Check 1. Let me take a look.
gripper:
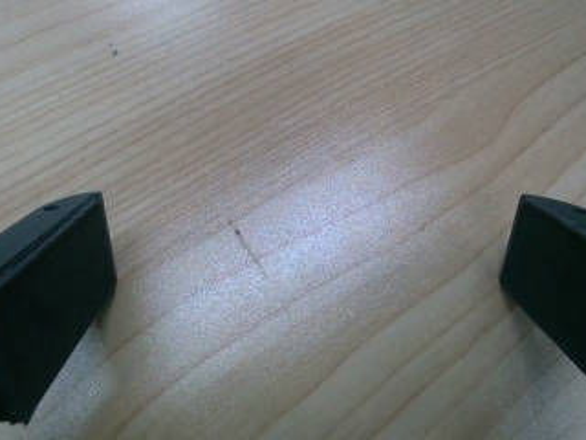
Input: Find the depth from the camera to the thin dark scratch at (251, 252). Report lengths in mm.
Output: 98
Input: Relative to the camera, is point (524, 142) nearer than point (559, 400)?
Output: no
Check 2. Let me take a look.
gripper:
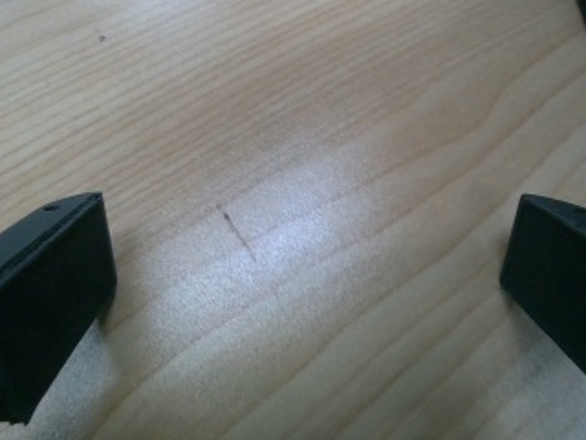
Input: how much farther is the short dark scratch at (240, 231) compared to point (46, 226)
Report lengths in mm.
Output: 34
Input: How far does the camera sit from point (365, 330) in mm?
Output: 93
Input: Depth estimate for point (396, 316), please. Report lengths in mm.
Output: 94
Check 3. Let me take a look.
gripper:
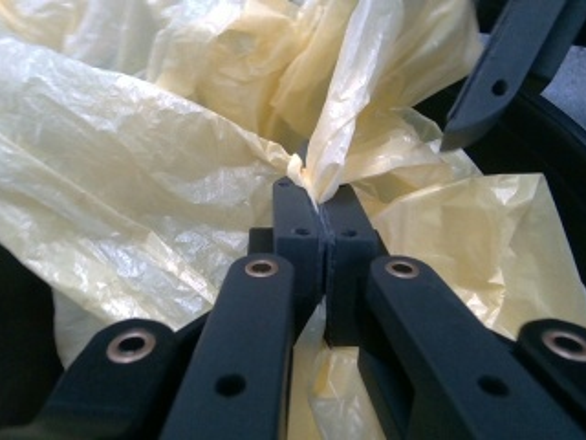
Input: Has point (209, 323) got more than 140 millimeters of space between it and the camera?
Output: no
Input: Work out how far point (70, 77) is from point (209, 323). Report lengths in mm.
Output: 98
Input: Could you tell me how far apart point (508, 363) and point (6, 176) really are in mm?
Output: 133
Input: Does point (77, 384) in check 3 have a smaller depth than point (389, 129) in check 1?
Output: yes
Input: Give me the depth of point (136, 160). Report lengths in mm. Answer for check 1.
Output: 106
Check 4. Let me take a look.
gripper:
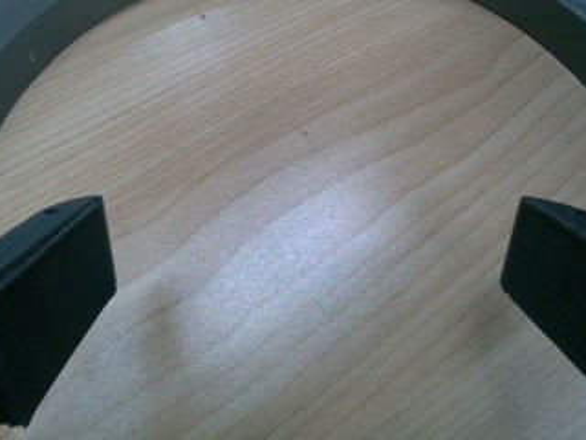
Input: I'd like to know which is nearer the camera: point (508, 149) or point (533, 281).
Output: point (533, 281)
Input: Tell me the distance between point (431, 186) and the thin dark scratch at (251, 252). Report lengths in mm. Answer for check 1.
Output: 51
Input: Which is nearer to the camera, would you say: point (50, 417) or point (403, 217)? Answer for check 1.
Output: point (50, 417)
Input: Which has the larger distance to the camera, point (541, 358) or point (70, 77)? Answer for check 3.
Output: point (70, 77)
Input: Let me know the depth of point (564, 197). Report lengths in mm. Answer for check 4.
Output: 134
